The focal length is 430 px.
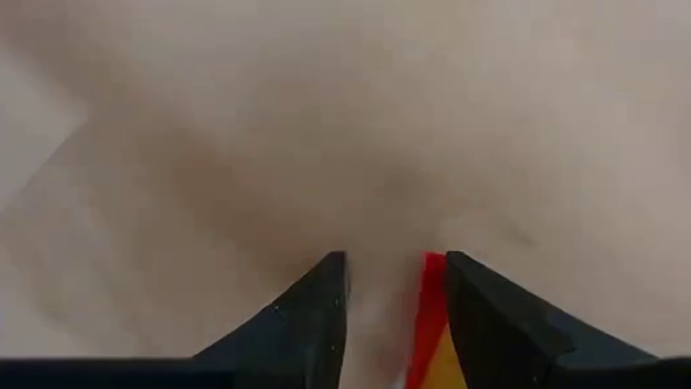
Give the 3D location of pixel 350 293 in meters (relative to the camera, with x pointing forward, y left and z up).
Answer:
(0.108, -0.001, -0.025)

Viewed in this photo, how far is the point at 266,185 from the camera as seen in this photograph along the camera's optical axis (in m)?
0.101

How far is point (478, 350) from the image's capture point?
0.082 meters

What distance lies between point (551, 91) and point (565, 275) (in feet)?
0.160

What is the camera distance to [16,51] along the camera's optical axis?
0.300 ft

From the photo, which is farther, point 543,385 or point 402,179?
point 402,179

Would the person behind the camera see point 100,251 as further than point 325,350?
Yes

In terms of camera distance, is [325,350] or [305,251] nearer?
[325,350]

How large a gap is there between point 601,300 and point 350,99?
88 millimetres

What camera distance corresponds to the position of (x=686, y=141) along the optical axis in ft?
0.348

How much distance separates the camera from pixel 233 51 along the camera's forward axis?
0.094m

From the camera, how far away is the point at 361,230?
105 millimetres

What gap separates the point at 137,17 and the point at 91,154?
3.2 centimetres

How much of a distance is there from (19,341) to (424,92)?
0.115 meters

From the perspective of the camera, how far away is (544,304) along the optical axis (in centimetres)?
7.4

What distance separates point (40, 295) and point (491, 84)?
119 millimetres

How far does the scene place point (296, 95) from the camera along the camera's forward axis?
97 mm

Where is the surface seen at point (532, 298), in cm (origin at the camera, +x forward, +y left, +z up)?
(7.6, -3.4, -1.9)

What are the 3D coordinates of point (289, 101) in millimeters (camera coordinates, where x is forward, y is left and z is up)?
(97, 13, 21)

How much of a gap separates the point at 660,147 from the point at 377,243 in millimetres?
77

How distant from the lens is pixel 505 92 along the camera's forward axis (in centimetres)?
10.0
